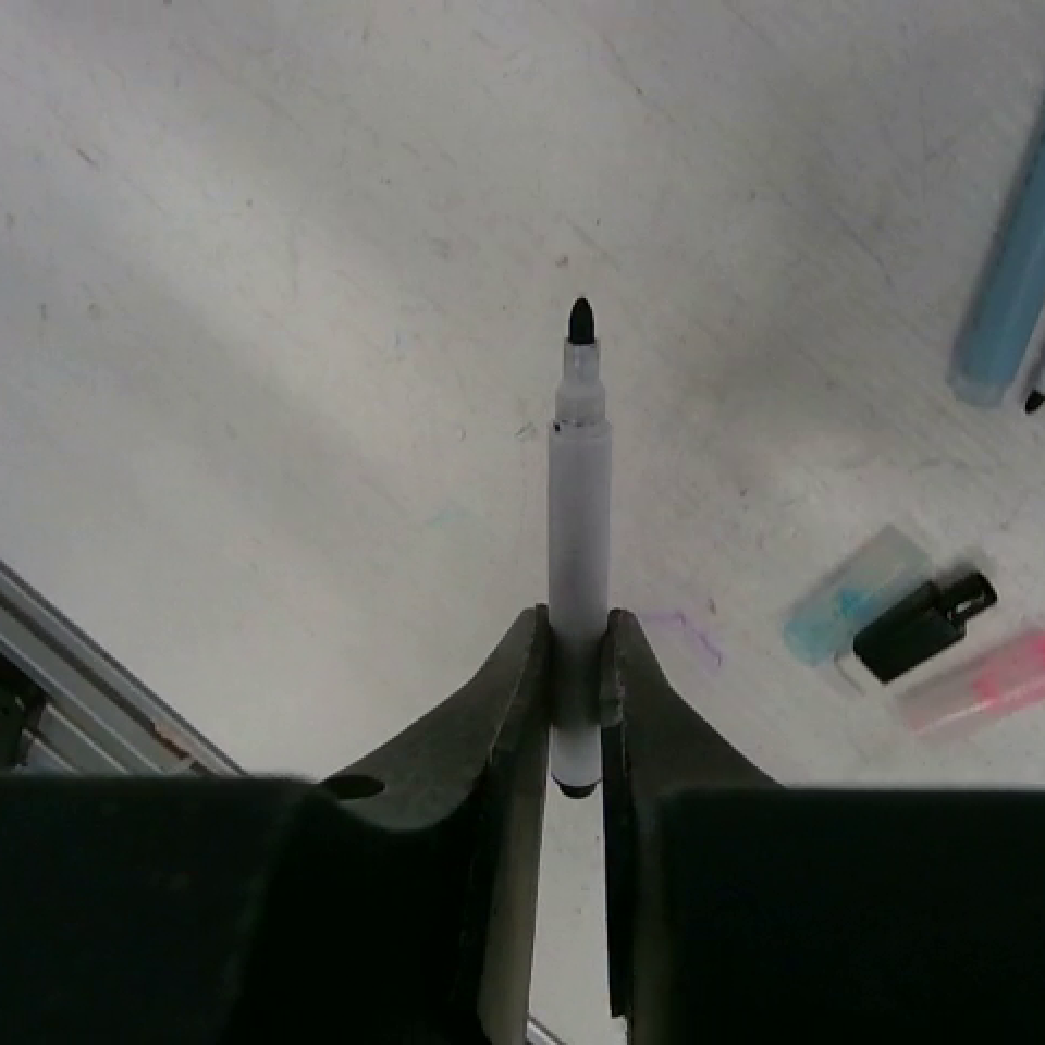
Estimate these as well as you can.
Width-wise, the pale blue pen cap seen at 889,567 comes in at 0.015 m.
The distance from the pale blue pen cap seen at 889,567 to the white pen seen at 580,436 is 0.105 m.
